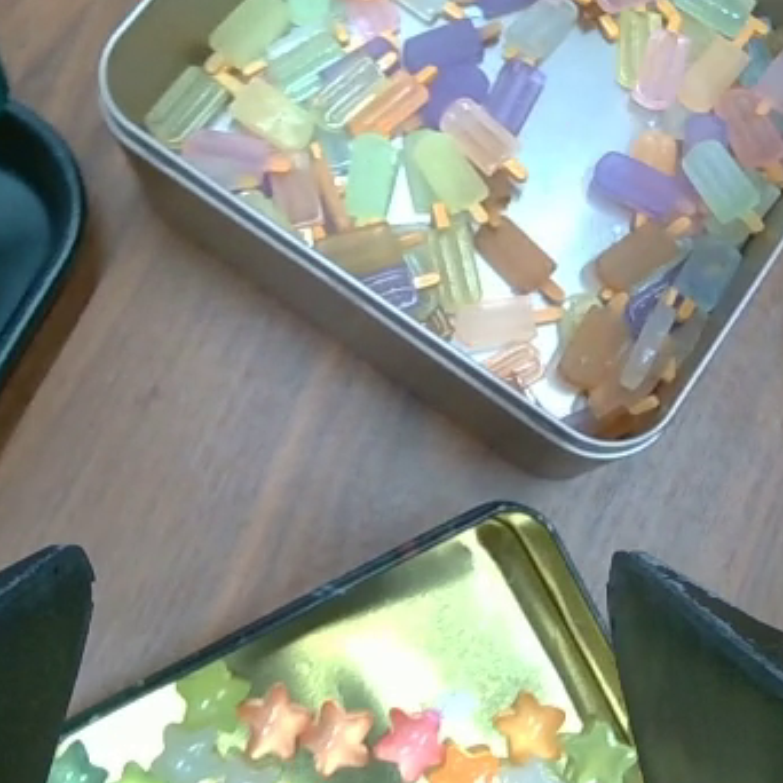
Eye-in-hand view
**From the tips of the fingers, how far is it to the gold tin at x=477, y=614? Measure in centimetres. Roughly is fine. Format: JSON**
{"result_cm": 13}

